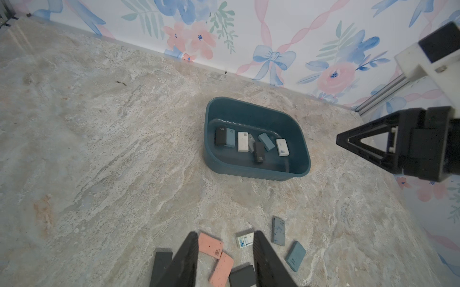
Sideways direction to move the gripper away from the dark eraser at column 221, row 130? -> Right
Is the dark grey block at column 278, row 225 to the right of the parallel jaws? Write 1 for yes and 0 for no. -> 1
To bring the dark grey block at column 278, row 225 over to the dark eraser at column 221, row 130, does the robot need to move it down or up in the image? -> Up
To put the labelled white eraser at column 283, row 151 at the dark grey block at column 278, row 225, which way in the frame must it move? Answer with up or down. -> Down
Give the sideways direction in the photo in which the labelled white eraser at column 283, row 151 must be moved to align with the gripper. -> Left
